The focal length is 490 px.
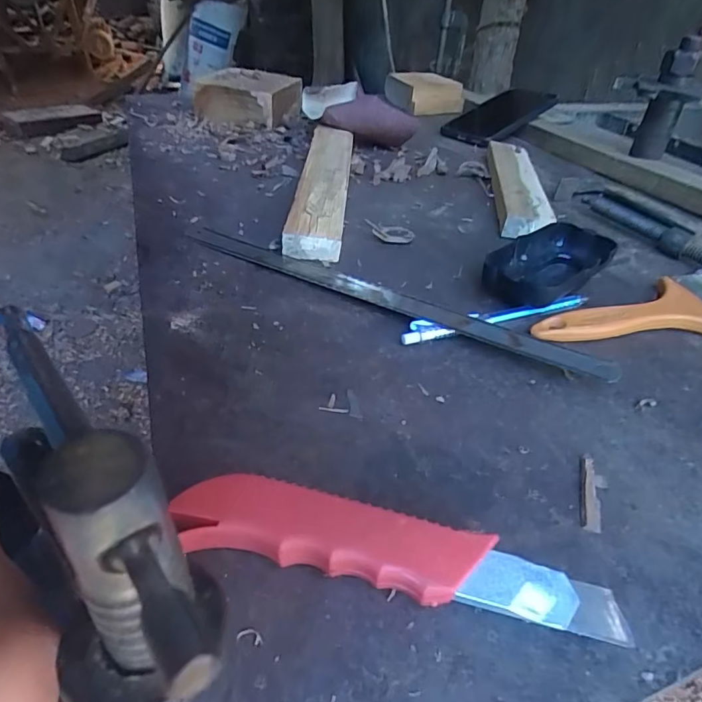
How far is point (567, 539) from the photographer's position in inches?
7.80

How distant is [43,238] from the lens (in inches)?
81.25

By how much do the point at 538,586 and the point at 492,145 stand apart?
54.3 cm

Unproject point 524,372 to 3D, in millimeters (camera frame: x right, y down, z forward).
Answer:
(97, 12, 275)

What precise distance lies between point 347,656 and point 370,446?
0.286 ft

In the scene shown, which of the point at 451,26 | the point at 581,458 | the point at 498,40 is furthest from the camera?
the point at 498,40

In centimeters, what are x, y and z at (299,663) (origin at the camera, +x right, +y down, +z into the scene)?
(-1.6, 9.8, 15.6)

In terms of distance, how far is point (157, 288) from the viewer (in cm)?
31.1

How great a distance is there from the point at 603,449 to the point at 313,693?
167 millimetres

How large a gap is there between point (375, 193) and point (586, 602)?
1.273 ft

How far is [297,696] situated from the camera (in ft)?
0.49

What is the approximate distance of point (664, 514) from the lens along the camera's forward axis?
0.691ft

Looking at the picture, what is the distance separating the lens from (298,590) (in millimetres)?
174

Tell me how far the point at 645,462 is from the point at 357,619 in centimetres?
15.5

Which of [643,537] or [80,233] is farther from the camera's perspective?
[80,233]

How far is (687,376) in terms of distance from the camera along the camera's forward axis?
28.5 cm

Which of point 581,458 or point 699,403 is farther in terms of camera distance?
point 699,403

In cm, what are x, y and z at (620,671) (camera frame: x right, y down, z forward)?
(8.7, 10.4, 16.2)

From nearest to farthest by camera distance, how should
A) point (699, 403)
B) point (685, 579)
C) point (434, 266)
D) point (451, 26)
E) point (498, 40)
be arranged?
point (685, 579)
point (699, 403)
point (434, 266)
point (451, 26)
point (498, 40)

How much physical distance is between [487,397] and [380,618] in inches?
5.01

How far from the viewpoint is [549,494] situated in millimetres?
214

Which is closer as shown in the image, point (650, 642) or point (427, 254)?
point (650, 642)

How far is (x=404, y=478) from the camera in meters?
0.21
